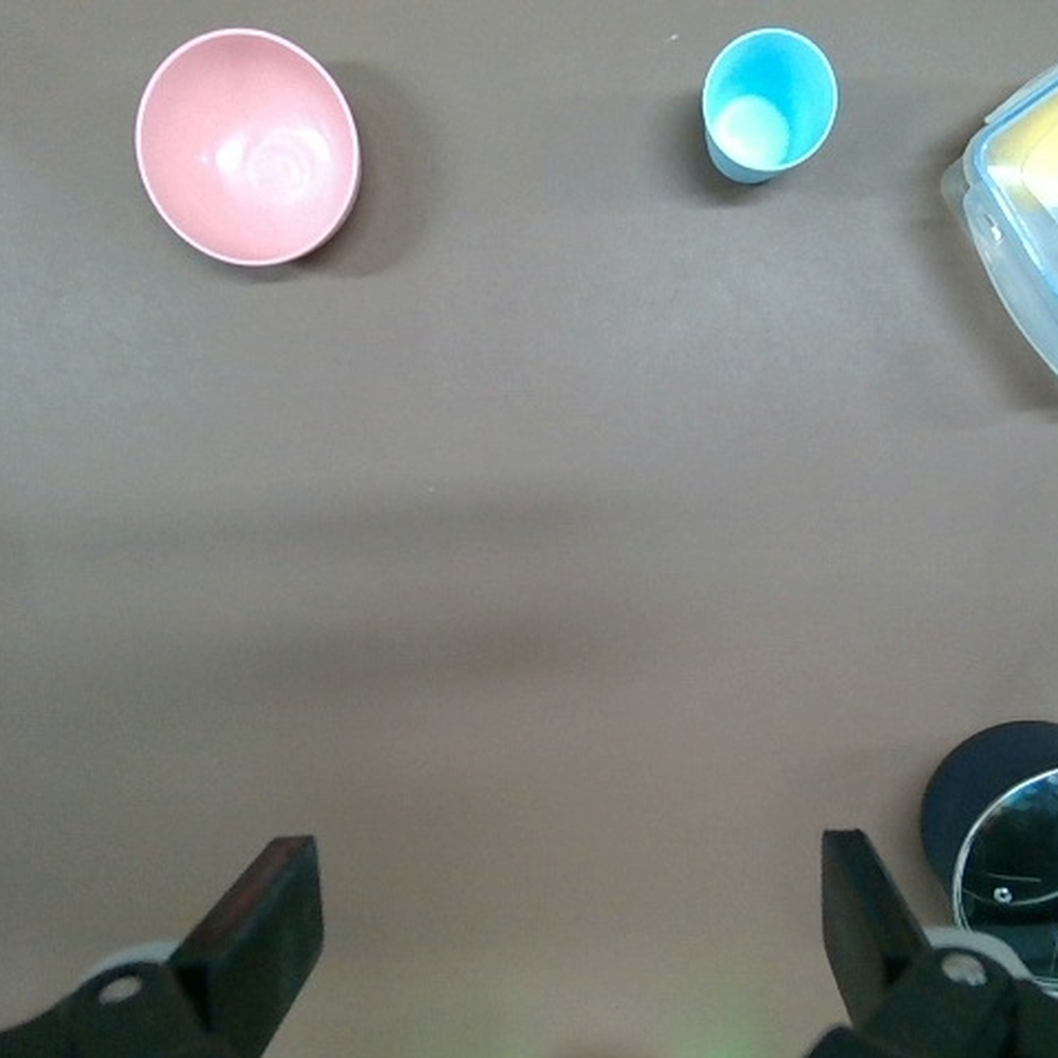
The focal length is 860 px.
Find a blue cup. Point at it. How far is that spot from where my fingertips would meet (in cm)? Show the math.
Where the fingertips would meet: at (575, 843), depth ≈ 16.4 cm
Blue cup: at (770, 87), depth ≈ 54.6 cm
Ahead = object depth - fingertip depth = 54.6 - 16.4 = 38.2 cm
Right of the fingertips ≈ 10.0 cm
Down from the fingertips ≈ -34.7 cm
Total distance = √(ahead² + right² + down²) = √(38.2² + 10.0² + (-34.7)²) = 52.6 cm
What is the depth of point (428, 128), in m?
0.561
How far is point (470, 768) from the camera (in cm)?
64.5
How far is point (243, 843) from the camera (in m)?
0.656
